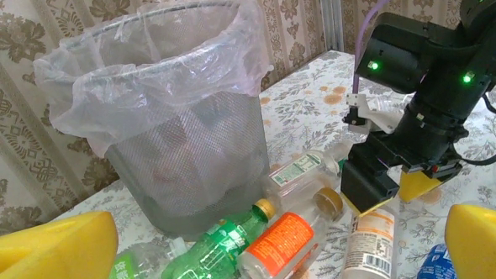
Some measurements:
If x increases rightward in the image, is the image x of the green bottle near (198, 276) minus the image x of the orange NFC bottle near (292, 243) negative or positive?
Answer:
Negative
If the orange NFC bottle near (292, 243) were shoved sideways into the green bottle near (198, 276), which side of the orange NFC bottle near (292, 243) would take the hit, left or right, as the camera sees it?
Answer:
Left
